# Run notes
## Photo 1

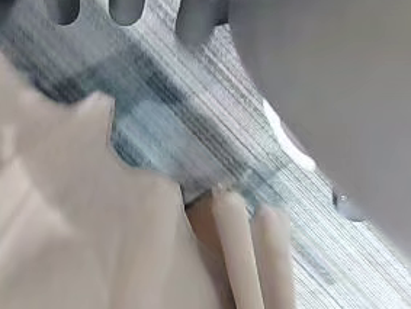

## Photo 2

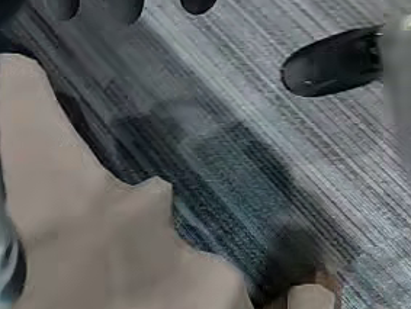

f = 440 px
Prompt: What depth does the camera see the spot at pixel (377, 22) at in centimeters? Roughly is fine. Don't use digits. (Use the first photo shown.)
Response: eleven centimetres

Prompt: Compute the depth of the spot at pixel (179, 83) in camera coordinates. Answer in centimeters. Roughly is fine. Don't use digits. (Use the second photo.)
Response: sixty-eight centimetres

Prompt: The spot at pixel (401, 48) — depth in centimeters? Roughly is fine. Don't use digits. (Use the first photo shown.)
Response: ten centimetres

